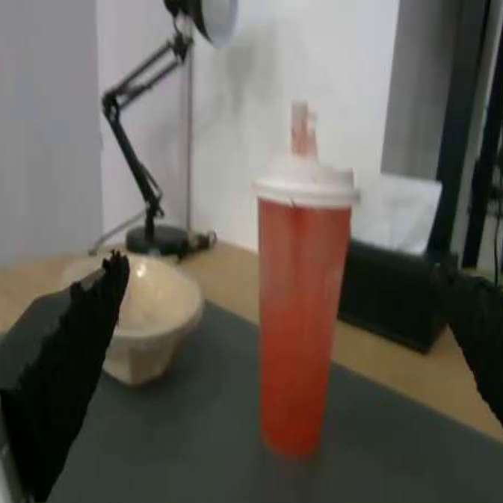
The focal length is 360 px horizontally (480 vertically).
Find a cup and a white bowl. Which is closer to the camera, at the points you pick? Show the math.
Cup: at (307, 199), depth ≈ 26.3 cm
White bowl: at (163, 305), depth ≈ 47.1 cm
Comparison: 26.3 < 47.1
Closer to the camera: cup
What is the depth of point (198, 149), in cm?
97.8
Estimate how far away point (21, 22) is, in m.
0.974
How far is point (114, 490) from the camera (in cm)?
29.2
